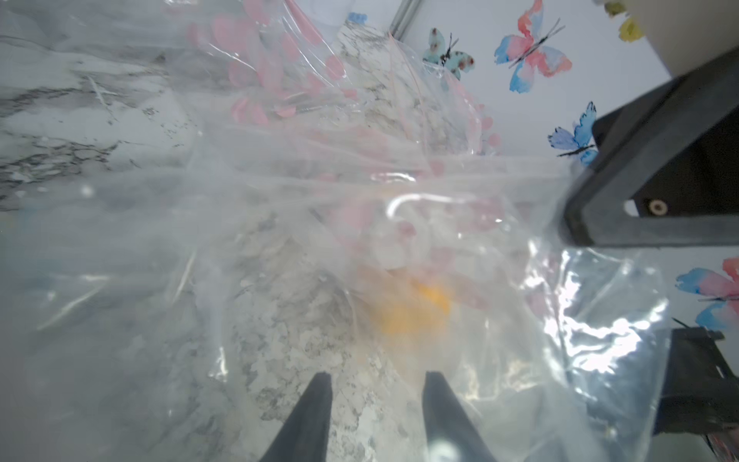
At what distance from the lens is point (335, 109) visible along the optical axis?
0.379 m

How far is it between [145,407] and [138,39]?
0.312 meters

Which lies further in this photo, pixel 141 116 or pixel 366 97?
pixel 366 97

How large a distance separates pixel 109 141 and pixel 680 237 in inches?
12.80

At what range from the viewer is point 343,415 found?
0.197 m

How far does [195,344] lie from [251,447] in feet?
0.232

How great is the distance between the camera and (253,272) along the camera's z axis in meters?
0.211

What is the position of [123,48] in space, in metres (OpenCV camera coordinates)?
(-0.234, -0.165, 0.243)

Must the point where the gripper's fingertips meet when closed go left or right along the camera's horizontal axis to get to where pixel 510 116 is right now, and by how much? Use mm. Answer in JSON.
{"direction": "right", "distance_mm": 316}

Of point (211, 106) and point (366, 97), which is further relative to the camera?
point (366, 97)

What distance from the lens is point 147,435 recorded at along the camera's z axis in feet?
0.463

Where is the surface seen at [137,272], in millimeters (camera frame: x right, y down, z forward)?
(-156, 23, 172)

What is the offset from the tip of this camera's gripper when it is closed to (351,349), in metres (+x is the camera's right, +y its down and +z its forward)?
(-0.018, 0.042, 0.129)

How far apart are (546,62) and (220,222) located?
2.161 ft

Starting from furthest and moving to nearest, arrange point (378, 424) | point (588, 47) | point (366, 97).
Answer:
point (588, 47)
point (366, 97)
point (378, 424)

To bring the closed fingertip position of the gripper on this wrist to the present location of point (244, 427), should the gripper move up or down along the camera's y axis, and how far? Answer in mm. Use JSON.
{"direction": "down", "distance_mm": 63}

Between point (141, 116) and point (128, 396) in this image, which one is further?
point (141, 116)

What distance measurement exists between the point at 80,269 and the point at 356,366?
196mm

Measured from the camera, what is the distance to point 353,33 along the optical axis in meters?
0.550

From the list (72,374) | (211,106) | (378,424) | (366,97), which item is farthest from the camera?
(366,97)

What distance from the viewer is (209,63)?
29.0 cm

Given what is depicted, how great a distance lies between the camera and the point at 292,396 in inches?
7.28

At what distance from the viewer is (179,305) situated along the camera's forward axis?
0.175 metres

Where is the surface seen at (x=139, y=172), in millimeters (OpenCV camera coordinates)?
(-181, -46, 201)

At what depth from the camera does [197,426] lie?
153mm

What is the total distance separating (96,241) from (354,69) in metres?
0.442

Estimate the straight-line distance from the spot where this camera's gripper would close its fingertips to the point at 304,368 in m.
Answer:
0.123
